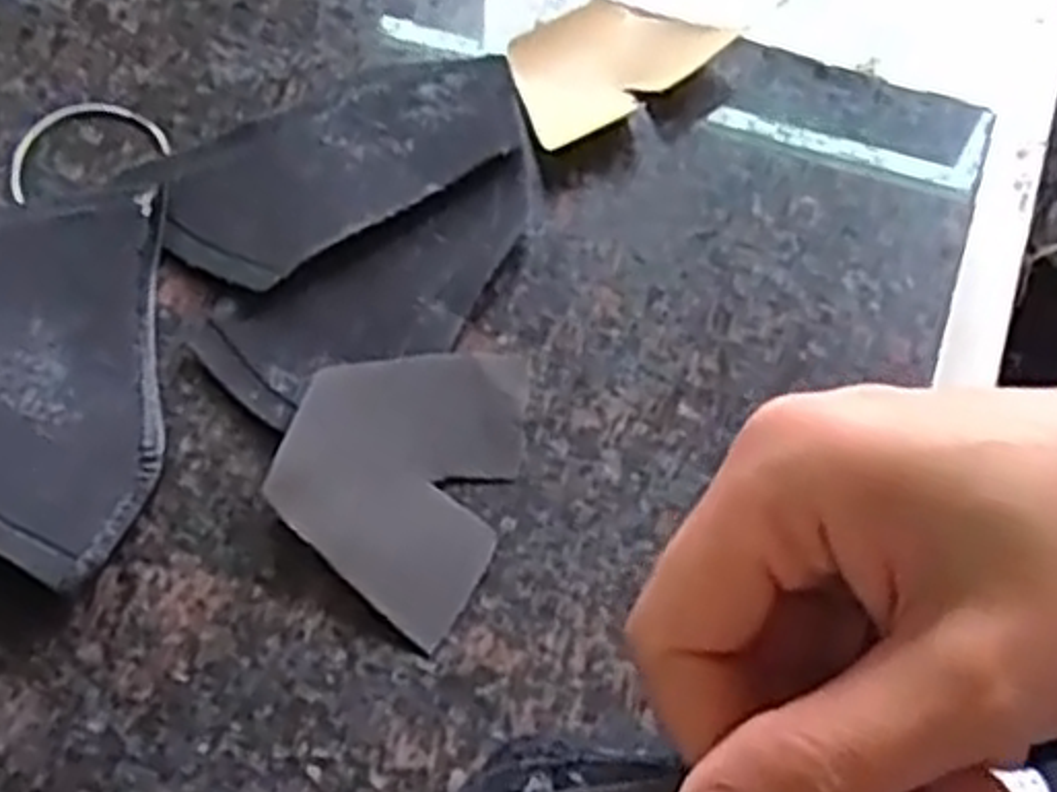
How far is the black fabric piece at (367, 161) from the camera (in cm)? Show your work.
Endpoints: (167, 249), (513, 89)
True size ≈ 12.4 cm
Apparent size = √((513 − 167)² + (249 − 89)²) = 381 px
Focal length ≈ 1280 px
Distance from the camera = focal length × true size ÷ apparent size = 1280 × 12.4 ÷ 381 = 41.7 cm
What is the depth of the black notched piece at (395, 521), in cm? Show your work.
Endpoints: (431, 354), (431, 654)
True size ≈ 8.2 cm
Apparent size = 654 − 354 = 300 px
Distance from the camera = focal length × true size ÷ apparent size = 1280 × 8.2 ÷ 300 = 35.0 cm
